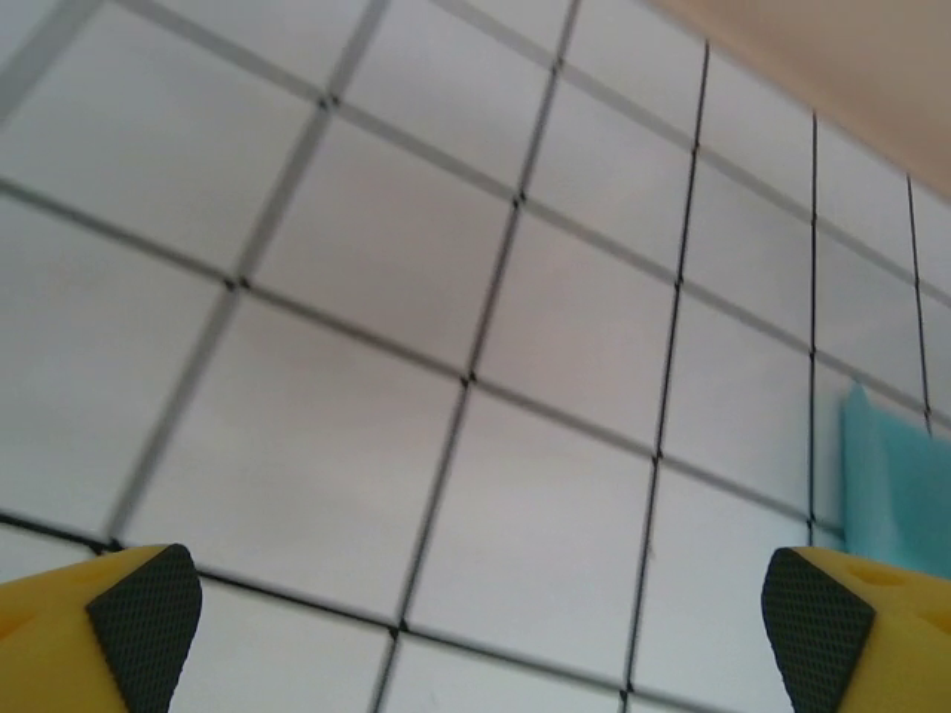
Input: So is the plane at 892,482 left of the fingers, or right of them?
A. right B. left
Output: A. right
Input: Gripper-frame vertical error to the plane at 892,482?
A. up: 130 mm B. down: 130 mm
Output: B. down: 130 mm
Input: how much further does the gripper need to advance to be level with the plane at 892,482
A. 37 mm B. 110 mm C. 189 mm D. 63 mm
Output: C. 189 mm
